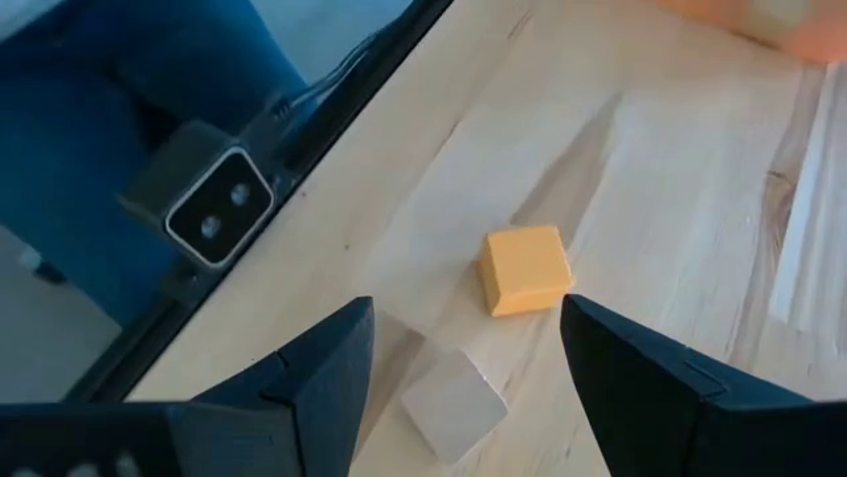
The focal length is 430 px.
For my lab report, what is the width of the tan cube near [453, 400]?
A) 1.1 cm
B) 1.8 cm
C) 2.9 cm
C

Which is farther away in this picture, the orange cube near [526, 269] or the tan cube near [453, 400]?
A) the orange cube
B) the tan cube
A

